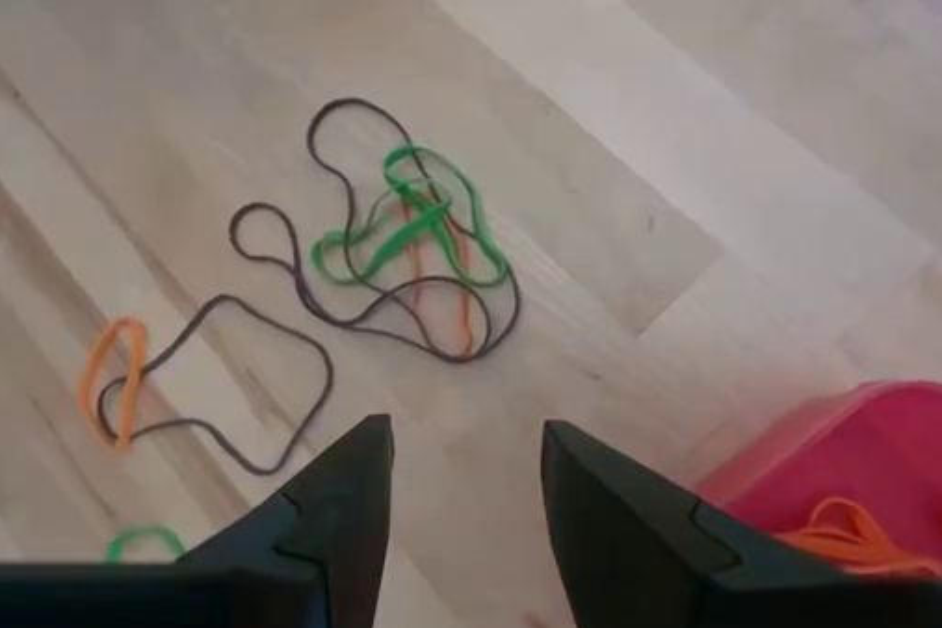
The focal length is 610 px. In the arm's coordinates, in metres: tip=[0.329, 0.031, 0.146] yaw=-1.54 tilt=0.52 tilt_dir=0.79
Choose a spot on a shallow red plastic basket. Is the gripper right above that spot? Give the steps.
Shallow red plastic basket: at (892, 444)
Going straight down, the gripper lands at: (573, 384)
Error right in the image ≈ 0.112 m
Error up in the image ≈ -0.019 m
Image right, in the arm's axes = (cos(yaw), sin(yaw)) = (cos(-1.54), sin(-1.54)) = (0.031, -1.000)
Image up, in the arm's axes = (-sin(yaw), cos(yaw)) = (1.000, 0.031)
Move = error right × image right + error up × image up = 0.112 × (0.031, -1.000) + (-0.019) × (1.000, 0.031) = (-0.016, -0.113) m
Goal = tip + move = (0.329, 0.031) + (-0.016, -0.113) = (0.313, -0.082) m
Length of the move = √((-0.016)² + (-0.113)²) = 0.114 m
Lined up (within 0.02 m)? 0.114 ≥ 0.02, so no
